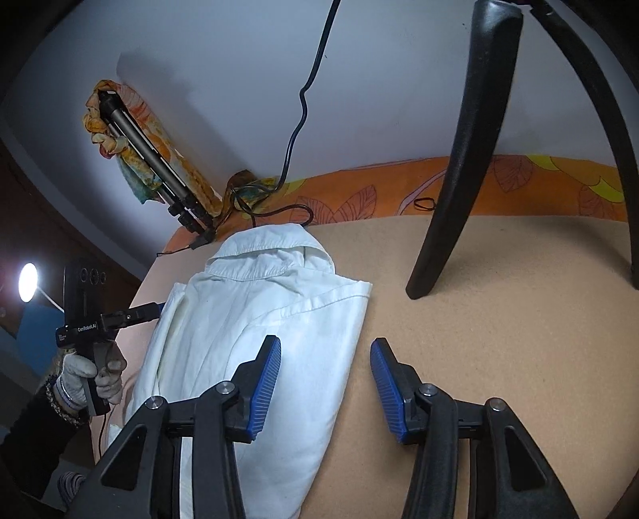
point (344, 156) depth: 24.1 centimeters.
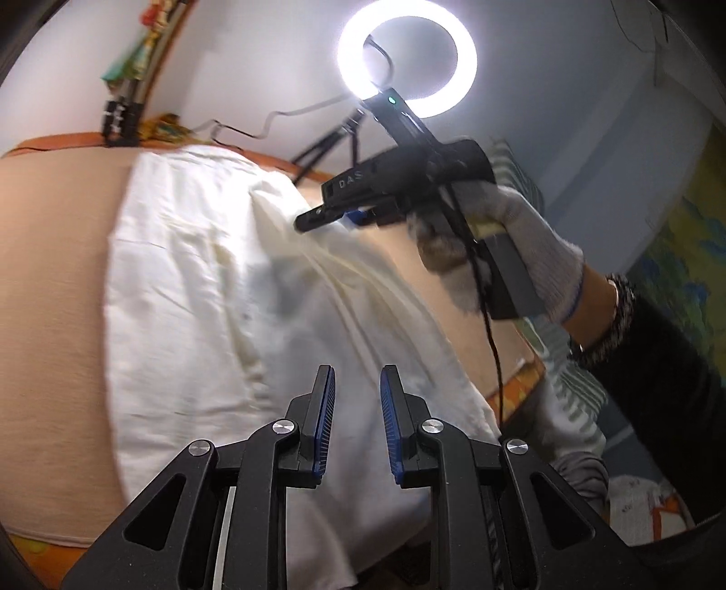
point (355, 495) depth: 16.4 centimeters.
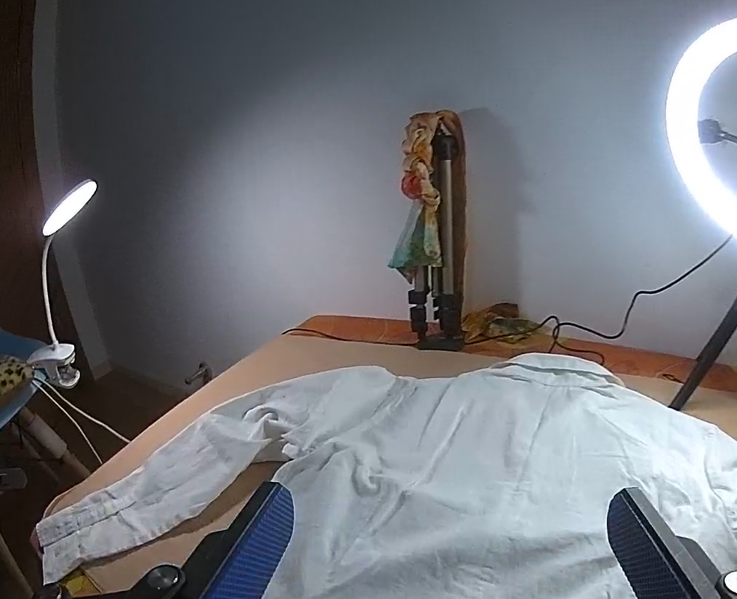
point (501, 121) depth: 55.4 centimeters.
